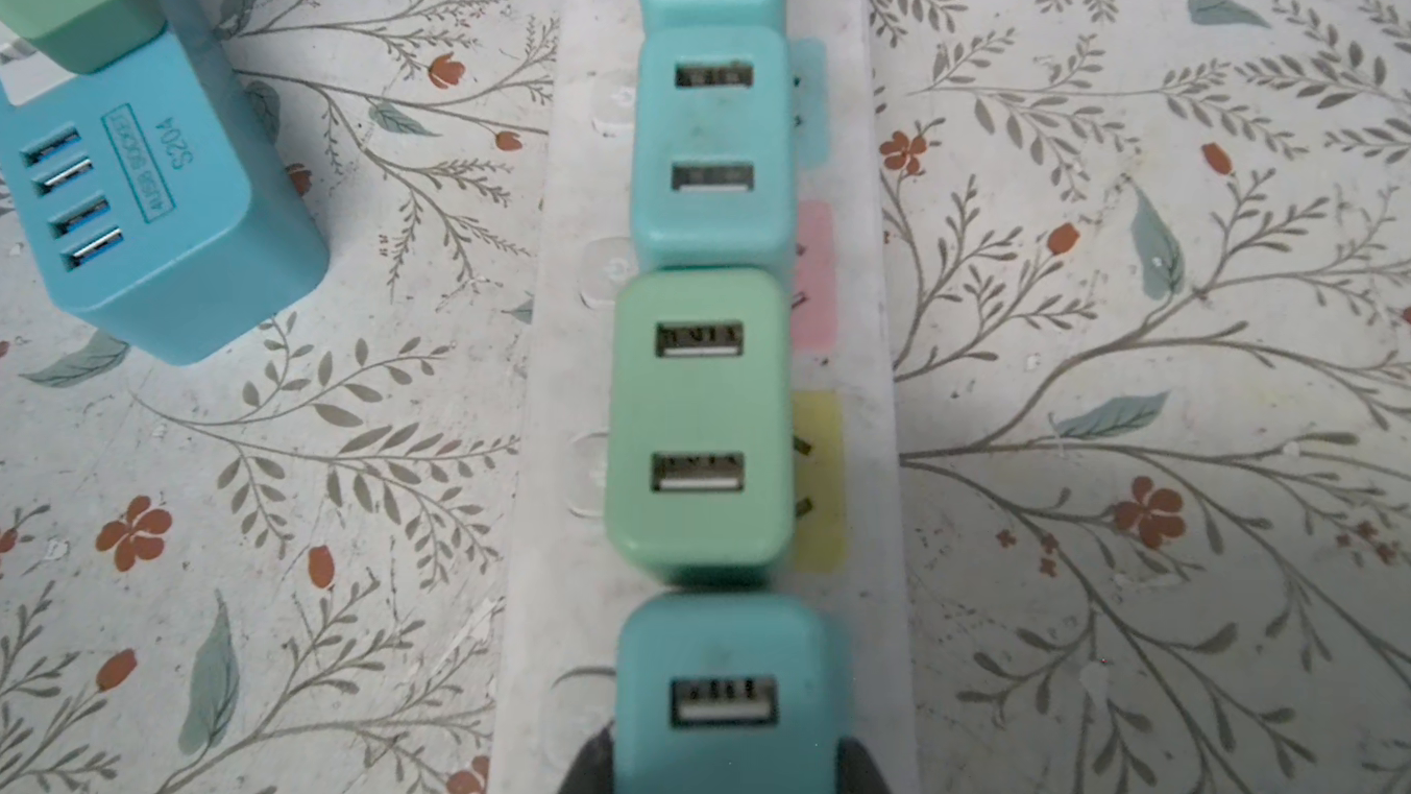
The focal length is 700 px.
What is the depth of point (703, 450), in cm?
9.5
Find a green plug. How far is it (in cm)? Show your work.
Position in the image: (699, 440)
Endpoints: (610, 425), (792, 425)
Size in pixels = 792 - 610 = 182 px
Real size ~ 2.5 cm
Depth = focal length * real size / size in pixels = 700 * 2.5 / 182 = 9.6 cm
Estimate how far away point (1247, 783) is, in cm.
14.8
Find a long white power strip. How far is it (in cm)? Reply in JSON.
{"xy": [574, 588], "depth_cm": 13.5}
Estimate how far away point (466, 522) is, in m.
0.170
